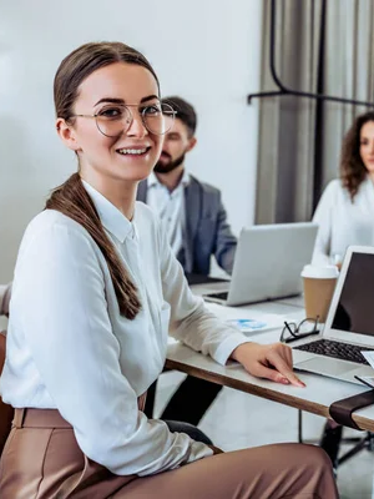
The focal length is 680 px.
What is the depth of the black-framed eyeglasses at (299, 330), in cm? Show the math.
Edges: (280, 335), (319, 330)
True size ≈ 9.5 cm
Apparent size = √((319 − 280)² + (335 − 330)²) = 39 px
Distance from the camera = focal length × true size / apparent size = 680 × 9.5 / 39 = 165.6 cm
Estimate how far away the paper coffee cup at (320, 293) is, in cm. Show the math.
Edges: (323, 264), (308, 319)
True size ≈ 14.2 cm
Apparent size = √((323 − 308)² + (319 − 264)²) = 57 px
Distance from the camera = focal length × true size / apparent size = 680 × 14.2 / 57 = 169.4 cm
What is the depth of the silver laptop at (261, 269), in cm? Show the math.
Edges: (205, 299), (316, 224)
True size ≈ 40.2 cm
Apparent size = √((316 − 205)² + (299 − 224)²) = 134 px
Distance from the camera = focal length × true size / apparent size = 680 × 40.2 / 134 = 204.0 cm
